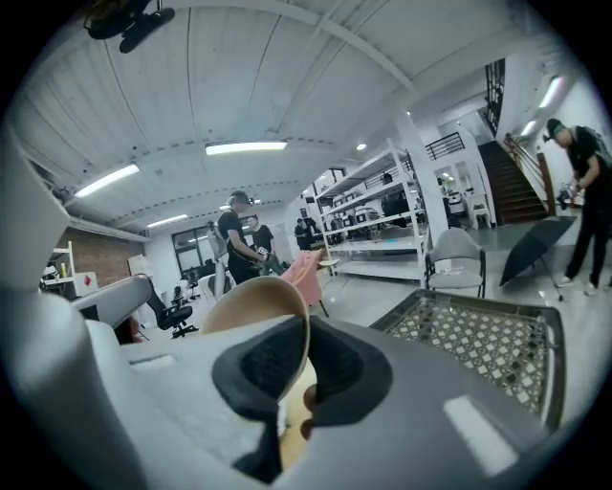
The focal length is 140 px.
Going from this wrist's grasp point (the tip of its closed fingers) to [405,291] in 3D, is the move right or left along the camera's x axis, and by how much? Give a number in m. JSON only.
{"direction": "right", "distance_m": 1.292}

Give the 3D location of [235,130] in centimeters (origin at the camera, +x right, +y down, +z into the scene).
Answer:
(-106.4, -165.7, 164.8)

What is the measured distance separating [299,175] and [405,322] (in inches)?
167.64

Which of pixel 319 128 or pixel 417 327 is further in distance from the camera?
pixel 319 128

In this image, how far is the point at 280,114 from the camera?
5.330 ft

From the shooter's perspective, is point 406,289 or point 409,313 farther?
point 406,289

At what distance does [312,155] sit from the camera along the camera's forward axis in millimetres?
2996

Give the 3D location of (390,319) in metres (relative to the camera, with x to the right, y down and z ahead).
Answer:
(0.300, 0.275, 0.452)

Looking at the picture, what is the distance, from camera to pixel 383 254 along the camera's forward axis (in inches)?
111.02

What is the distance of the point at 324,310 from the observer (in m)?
1.59

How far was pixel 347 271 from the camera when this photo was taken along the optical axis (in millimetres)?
2773

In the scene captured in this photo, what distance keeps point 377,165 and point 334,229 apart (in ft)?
4.85

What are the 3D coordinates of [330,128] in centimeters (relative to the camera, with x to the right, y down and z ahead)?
(39.9, -212.6, 222.4)

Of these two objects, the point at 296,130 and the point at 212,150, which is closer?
the point at 212,150

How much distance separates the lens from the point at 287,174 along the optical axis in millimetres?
3696

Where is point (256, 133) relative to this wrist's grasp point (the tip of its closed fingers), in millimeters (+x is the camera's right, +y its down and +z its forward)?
(-814, -1804, 1773)

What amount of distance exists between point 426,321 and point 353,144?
310.5 centimetres

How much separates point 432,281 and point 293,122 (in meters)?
2.69

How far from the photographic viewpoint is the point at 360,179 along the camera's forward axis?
2408mm

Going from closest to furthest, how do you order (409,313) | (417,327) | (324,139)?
(417,327) < (409,313) < (324,139)

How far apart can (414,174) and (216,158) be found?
125.12 inches

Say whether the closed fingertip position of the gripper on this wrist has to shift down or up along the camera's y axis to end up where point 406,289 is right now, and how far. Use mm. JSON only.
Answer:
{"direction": "down", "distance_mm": 559}

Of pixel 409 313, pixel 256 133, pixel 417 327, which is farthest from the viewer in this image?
pixel 256 133

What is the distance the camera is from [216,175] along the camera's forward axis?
257.4 cm

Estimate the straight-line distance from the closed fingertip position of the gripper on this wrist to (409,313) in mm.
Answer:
547

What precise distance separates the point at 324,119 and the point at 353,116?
52.8 cm

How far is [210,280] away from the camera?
2395mm
